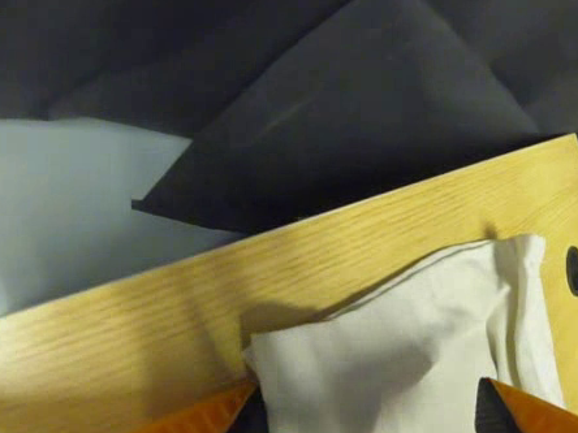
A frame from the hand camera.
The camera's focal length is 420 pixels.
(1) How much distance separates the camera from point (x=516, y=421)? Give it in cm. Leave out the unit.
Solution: 9.5
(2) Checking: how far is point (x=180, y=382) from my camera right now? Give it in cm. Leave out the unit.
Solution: 12.7
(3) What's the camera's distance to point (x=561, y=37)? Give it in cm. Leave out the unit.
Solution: 28.4
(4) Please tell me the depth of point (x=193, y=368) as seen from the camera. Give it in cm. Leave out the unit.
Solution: 13.0
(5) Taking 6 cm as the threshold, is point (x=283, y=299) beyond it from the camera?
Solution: Yes
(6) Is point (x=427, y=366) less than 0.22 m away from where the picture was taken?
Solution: Yes
